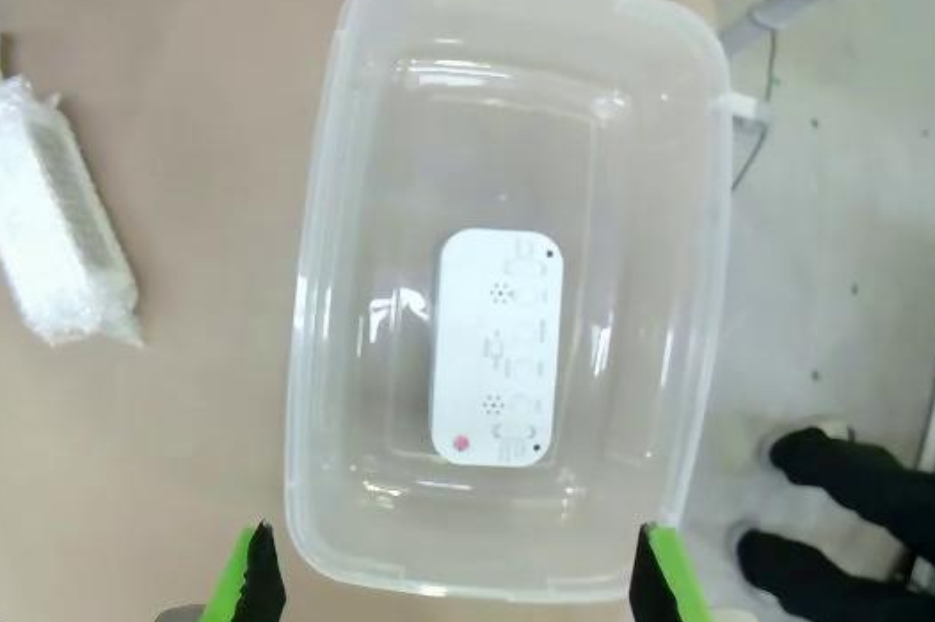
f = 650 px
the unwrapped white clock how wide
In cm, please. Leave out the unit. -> 7.1
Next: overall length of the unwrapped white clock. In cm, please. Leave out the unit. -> 13.3
